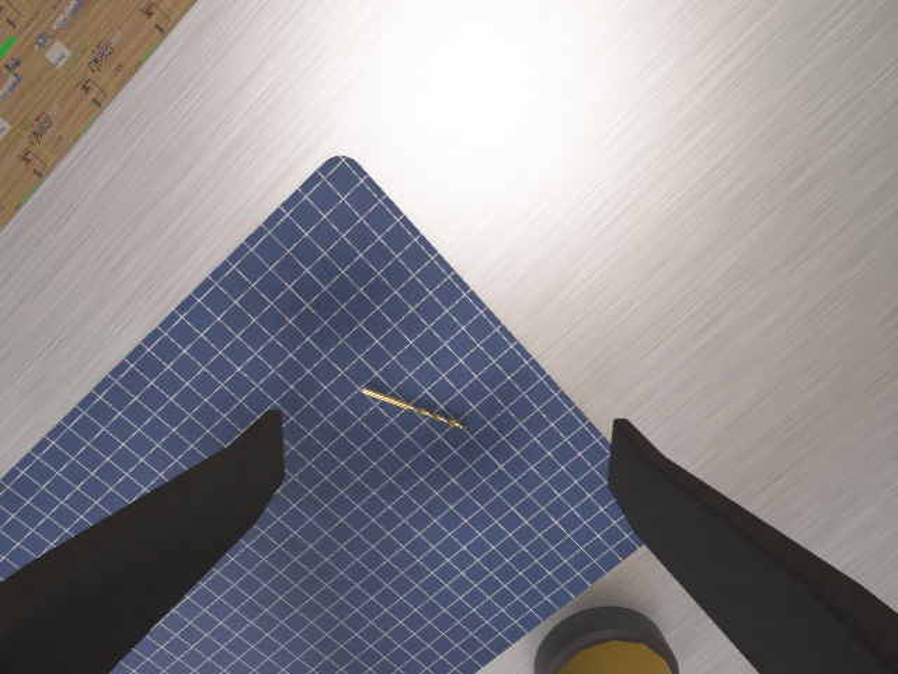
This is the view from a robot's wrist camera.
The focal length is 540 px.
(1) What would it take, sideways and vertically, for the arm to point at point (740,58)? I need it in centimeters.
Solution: 14.2 centimetres right; 14.6 centimetres up
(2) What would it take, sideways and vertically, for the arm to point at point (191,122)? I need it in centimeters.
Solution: 12.2 centimetres left; 11.4 centimetres up
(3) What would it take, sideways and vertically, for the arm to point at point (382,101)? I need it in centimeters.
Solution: 3.2 centimetres left; 12.5 centimetres up
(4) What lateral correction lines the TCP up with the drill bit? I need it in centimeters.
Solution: 2.1 centimetres left
